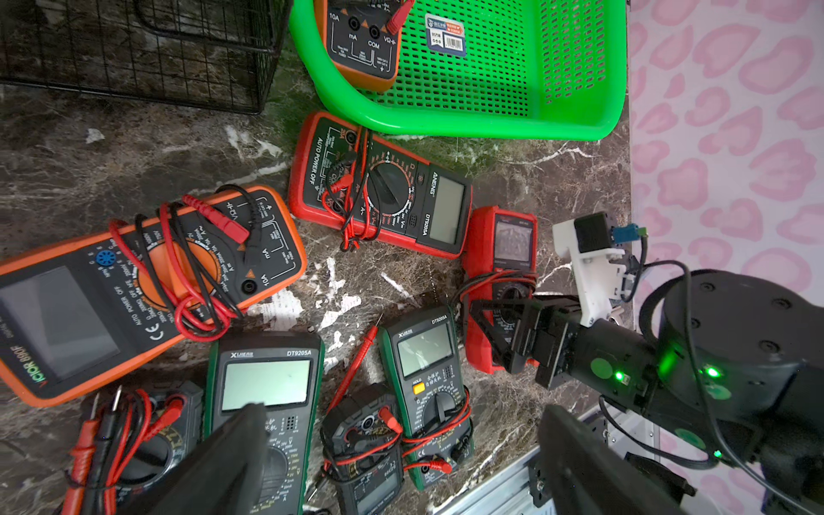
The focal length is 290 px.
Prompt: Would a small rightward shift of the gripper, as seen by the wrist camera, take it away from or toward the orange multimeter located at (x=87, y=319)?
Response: away from

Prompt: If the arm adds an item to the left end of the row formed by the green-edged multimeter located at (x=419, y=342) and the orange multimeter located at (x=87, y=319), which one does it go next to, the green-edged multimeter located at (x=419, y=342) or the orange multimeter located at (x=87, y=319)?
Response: the orange multimeter

